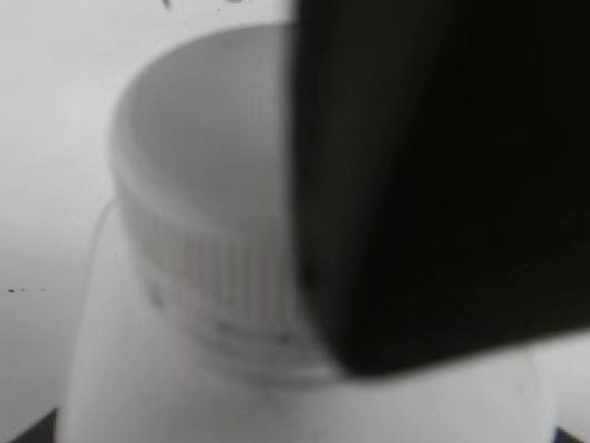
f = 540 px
Relative to the camera, point 76,81 sits at a depth of 22.2 centimeters.
From where the picture was taken, point 6,412 is about 13.1 centimeters away.
The real-world distance between point 588,393 and point 47,292 is approximately 16.4 centimeters.
